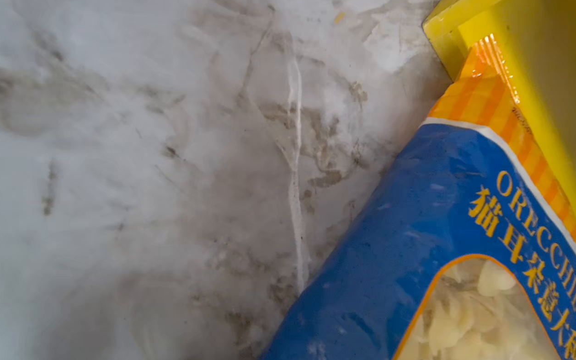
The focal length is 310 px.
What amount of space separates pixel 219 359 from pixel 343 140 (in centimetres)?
11.4

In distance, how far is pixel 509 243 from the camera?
14.2cm

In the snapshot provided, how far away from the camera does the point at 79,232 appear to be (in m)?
0.101

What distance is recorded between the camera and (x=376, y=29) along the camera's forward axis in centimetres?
18.8

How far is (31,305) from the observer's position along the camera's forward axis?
91 mm

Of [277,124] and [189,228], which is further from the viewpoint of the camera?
[277,124]

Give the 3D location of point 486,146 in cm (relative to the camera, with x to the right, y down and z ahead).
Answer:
(9.3, -1.4, 15.4)

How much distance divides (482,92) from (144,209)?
0.565ft

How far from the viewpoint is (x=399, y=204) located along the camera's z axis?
5.43 inches

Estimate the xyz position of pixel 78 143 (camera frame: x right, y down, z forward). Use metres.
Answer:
(-0.074, -0.012, 0.105)

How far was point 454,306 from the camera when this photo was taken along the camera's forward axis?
127 millimetres

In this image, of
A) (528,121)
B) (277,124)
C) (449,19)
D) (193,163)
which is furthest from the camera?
(528,121)

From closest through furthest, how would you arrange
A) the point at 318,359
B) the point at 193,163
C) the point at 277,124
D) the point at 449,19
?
the point at 318,359, the point at 193,163, the point at 277,124, the point at 449,19

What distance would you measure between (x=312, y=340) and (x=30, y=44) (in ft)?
0.446

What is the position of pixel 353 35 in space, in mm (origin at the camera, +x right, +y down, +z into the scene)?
(35, -72, 178)

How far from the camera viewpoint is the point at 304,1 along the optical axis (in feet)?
0.538

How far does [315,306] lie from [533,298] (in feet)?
0.346

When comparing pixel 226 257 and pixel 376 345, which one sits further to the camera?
pixel 226 257

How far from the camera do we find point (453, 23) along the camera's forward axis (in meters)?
0.196

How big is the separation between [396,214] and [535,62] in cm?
20.1

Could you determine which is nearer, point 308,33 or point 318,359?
point 318,359

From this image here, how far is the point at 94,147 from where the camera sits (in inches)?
4.23

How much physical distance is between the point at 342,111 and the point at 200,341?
124mm
